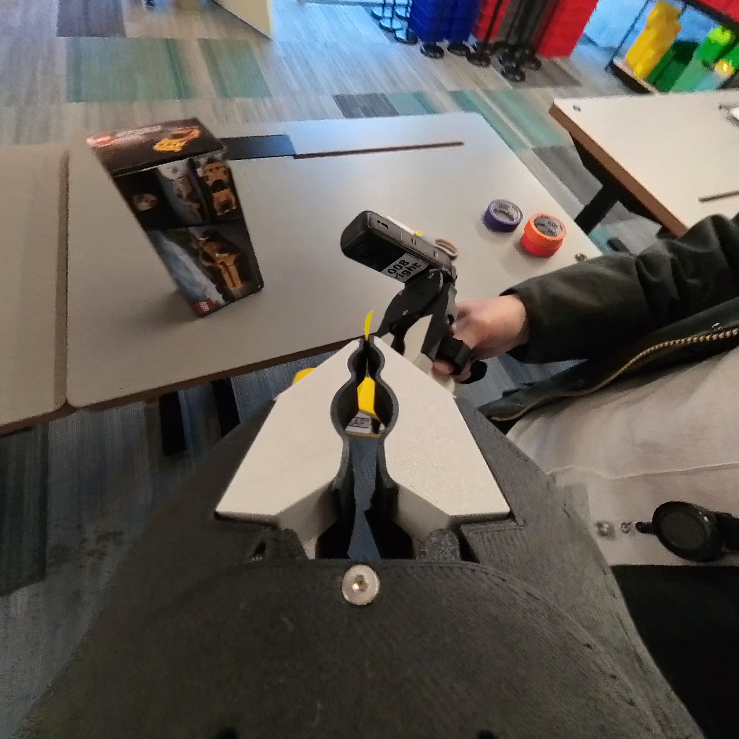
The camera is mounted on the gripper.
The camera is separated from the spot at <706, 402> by twenty-two centimetres.
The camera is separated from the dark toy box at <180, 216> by forty-three centimetres.
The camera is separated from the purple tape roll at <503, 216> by eighty-four centimetres.
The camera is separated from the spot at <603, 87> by three hundred twenty-five centimetres.
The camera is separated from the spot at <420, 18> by three hundred nine centimetres.
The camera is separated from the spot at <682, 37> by three hundred eleven centimetres.
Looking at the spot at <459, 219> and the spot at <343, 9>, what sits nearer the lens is the spot at <459, 219>.
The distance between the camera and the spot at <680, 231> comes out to ninety-one centimetres.
